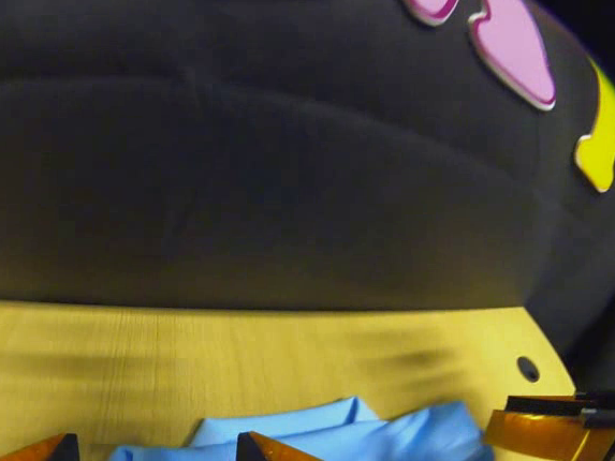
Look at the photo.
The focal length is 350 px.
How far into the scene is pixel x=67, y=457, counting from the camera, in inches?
Approximately 3.3 inches.
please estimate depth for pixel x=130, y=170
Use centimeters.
Roughly 17.6 centimeters.
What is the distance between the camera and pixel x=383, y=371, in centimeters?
Close to 33.5 centimeters.
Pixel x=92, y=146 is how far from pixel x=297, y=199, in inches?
Roughly 5.2 inches.
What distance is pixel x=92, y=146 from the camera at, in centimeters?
It's about 15.6 centimeters away.
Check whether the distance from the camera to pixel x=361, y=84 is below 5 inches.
no
